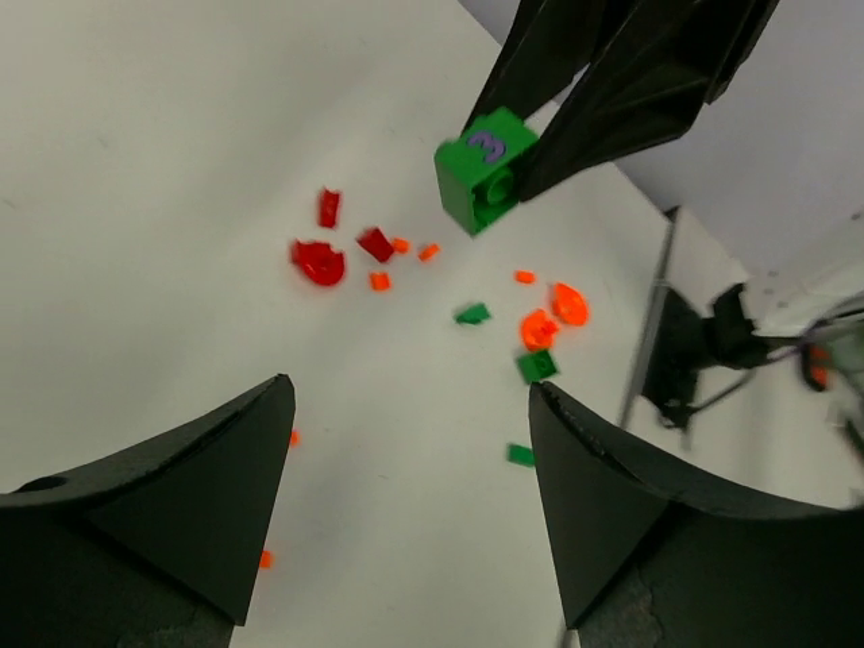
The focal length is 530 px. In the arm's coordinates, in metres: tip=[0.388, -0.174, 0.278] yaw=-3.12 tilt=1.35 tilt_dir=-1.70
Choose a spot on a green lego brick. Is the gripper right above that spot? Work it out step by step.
Green lego brick: at (473, 165)
Going straight down, the gripper lands at: (209, 490)
Offset right in the picture ≈ 0.014 m
Offset up in the picture ≈ 0.077 m
Picture right, in the arm's axes = (cos(yaw), sin(yaw)) = (cos(-3.12), sin(-3.12)) = (-1.000, -0.022)
Picture up, in the arm's axes = (-sin(yaw), cos(yaw)) = (0.022, -1.000)
Move = offset right × picture right + offset up × picture up = 0.014 × (-1.000, -0.022) + 0.077 × (0.022, -1.000) = (-0.012, -0.077) m
Target = tip + move = (0.388, -0.174) + (-0.012, -0.077) = (0.376, -0.251) m
Length of the move = √((-0.012)² + (-0.077)²) = 0.078 m
Lined up (within 0.02 m)? 0.078 ≥ 0.02, so no
